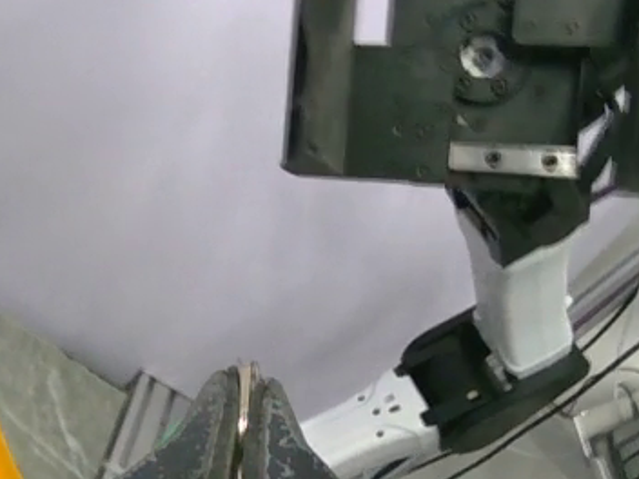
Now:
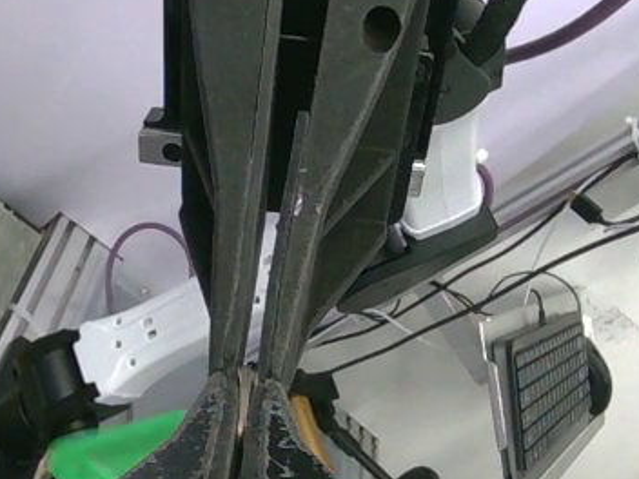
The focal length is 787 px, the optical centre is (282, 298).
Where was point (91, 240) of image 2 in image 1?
[172, 393]
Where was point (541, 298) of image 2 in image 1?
[631, 392]
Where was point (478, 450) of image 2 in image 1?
out of view
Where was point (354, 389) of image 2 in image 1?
out of view
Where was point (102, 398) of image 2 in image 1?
out of view
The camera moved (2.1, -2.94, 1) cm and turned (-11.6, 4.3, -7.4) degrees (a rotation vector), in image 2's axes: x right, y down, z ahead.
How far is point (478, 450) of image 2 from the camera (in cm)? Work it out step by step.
In image 1: out of view, so can't triangulate
Depth by eye ≈ 133.7 cm
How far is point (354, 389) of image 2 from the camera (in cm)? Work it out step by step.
In image 1: out of view, so can't triangulate
Depth by eye ≈ 123.4 cm
